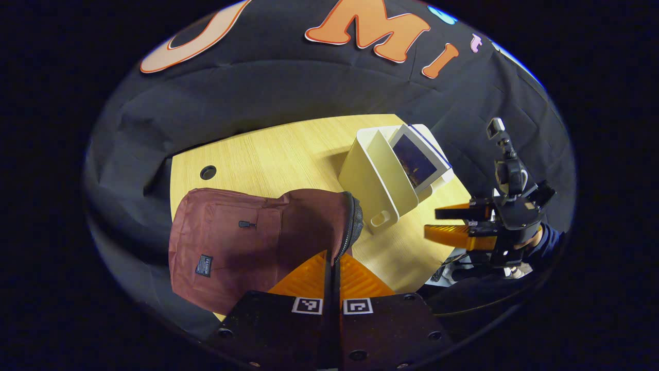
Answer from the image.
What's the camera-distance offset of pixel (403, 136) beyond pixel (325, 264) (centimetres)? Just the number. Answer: 26.7
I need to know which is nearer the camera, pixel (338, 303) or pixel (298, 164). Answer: pixel (338, 303)
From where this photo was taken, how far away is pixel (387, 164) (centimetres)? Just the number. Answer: 42.2
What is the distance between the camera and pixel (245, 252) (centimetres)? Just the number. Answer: 27.9
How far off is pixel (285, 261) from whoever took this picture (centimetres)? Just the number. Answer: 29.0
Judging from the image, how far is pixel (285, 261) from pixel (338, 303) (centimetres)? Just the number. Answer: 25.6
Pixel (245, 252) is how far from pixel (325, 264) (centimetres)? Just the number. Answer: 24.6
